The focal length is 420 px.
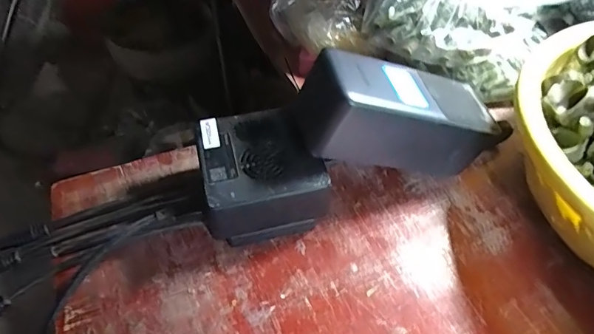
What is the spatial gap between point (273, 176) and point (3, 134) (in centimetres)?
146.5

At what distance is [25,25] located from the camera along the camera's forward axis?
124.5cm

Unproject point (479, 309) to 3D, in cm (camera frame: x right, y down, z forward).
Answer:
(11.1, 8.7, 25.6)

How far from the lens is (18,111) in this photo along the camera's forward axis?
135.1 cm

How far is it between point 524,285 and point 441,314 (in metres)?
0.059

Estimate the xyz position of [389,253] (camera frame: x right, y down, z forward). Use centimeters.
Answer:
(6.1, 5.7, 27.9)

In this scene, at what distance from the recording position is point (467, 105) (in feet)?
0.930

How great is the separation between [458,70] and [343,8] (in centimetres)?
11.8

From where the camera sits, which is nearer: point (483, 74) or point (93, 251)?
point (93, 251)

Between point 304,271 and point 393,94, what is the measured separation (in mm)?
123

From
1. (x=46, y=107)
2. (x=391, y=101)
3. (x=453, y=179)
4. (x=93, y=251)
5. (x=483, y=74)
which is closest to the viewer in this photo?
(x=391, y=101)

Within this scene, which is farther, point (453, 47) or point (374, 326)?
point (453, 47)

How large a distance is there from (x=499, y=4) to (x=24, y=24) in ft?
4.423

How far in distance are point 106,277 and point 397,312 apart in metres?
0.183

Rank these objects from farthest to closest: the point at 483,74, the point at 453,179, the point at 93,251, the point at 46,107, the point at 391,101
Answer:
the point at 46,107 → the point at 483,74 → the point at 453,179 → the point at 93,251 → the point at 391,101

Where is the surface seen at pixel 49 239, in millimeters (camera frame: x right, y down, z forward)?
(-163, 48, 278)

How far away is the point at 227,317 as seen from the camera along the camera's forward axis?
25.2cm

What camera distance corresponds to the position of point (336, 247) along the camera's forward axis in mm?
282

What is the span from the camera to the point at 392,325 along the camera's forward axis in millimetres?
250

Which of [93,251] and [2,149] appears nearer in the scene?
[93,251]

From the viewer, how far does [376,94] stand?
0.807ft

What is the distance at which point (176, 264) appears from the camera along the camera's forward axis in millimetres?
272

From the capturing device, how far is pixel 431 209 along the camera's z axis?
0.987ft
